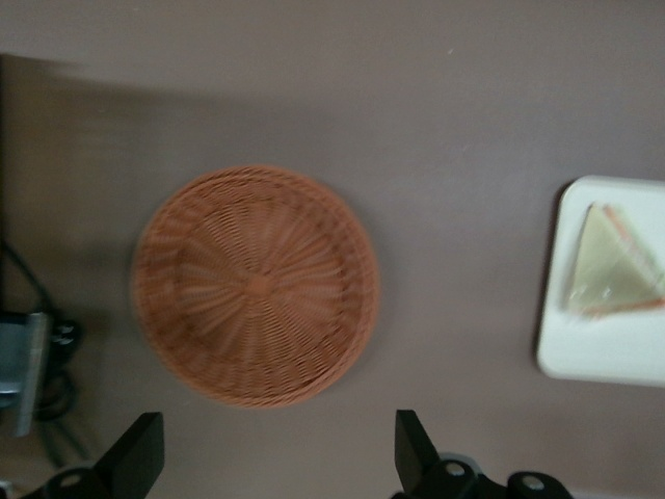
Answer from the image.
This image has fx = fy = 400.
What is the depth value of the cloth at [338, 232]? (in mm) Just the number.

No cloth in this image.

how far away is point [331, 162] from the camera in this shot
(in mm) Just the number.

514

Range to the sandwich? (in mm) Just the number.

532

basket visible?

Yes.

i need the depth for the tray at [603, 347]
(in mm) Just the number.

543

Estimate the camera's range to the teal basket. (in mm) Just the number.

Not in the image.

